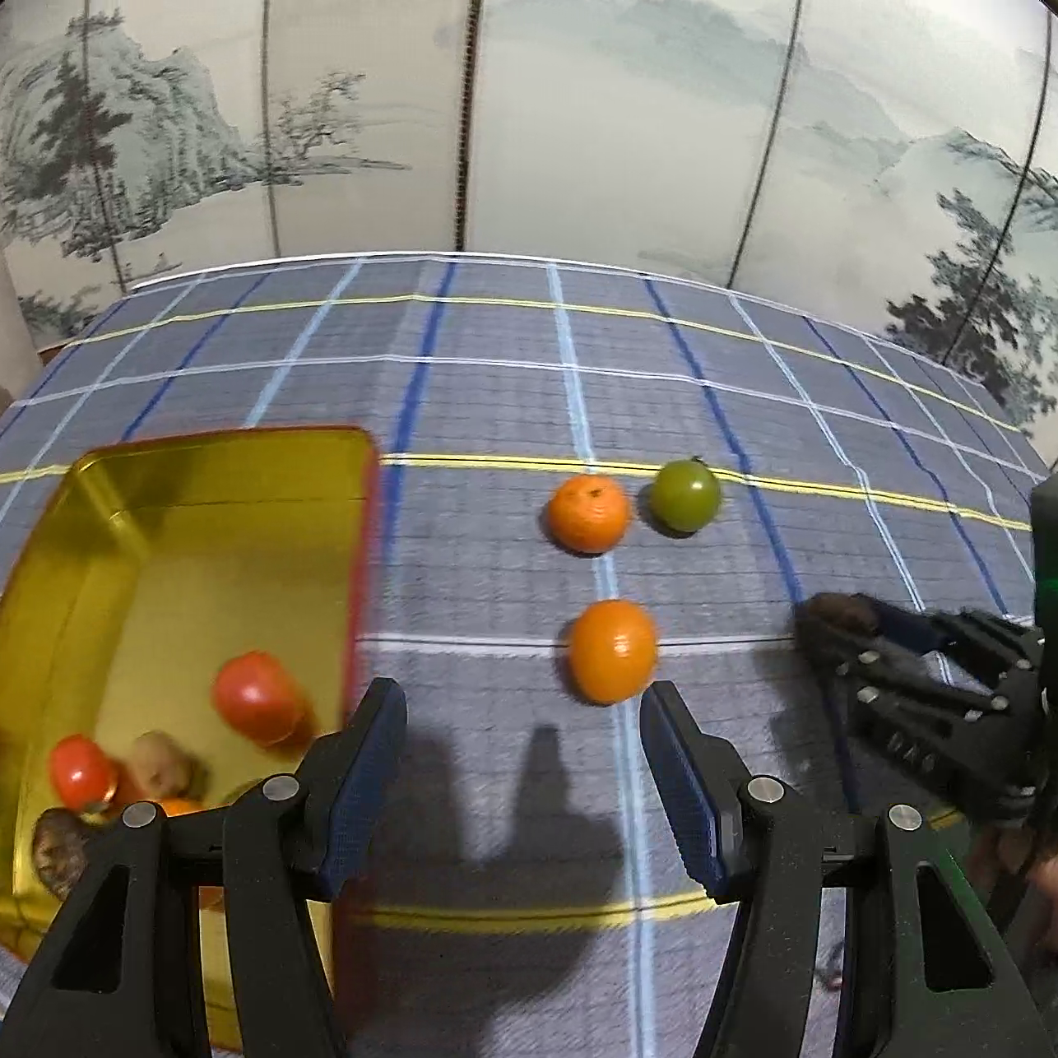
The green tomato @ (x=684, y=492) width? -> 3.6 centimetres
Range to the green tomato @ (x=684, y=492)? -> 23.2 centimetres
